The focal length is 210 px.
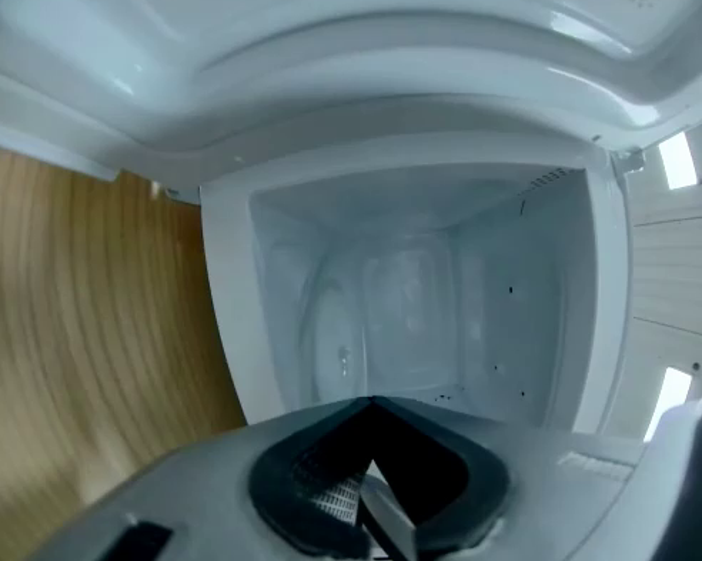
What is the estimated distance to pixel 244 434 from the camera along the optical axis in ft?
0.212

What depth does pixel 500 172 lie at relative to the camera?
0.091 metres

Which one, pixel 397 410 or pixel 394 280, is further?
pixel 394 280

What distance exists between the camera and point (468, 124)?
0.065 m

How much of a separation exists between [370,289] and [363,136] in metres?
0.287

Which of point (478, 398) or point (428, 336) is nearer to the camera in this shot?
point (478, 398)

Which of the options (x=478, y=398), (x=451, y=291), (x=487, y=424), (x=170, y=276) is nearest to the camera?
(x=487, y=424)

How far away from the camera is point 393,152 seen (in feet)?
0.264

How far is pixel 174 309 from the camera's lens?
89 millimetres

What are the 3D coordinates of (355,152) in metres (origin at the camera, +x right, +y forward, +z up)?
(0.002, 0.081, 0.052)

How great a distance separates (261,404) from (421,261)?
30.6 centimetres

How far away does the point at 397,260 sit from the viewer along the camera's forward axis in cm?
34.3

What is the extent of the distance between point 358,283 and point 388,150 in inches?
10.58

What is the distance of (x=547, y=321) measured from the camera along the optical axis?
129mm

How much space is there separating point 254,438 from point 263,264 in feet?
0.240

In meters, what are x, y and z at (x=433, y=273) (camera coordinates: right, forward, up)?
(0.134, 0.337, 0.013)

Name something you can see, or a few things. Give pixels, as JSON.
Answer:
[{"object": "turntable plate", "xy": [328, 344]}]

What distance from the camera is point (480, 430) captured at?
6.0 centimetres
